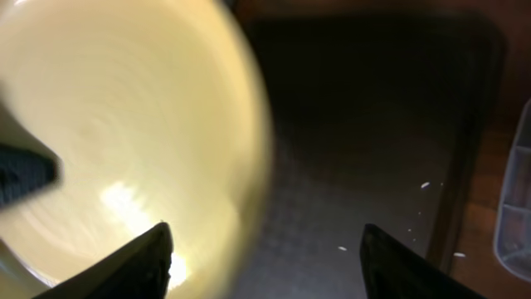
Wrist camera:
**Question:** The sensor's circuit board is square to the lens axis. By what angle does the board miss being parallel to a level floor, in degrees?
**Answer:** Around 32°.

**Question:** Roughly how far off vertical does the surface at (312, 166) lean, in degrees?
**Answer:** Around 90°.

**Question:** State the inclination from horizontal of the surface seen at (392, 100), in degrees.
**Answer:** Around 1°.

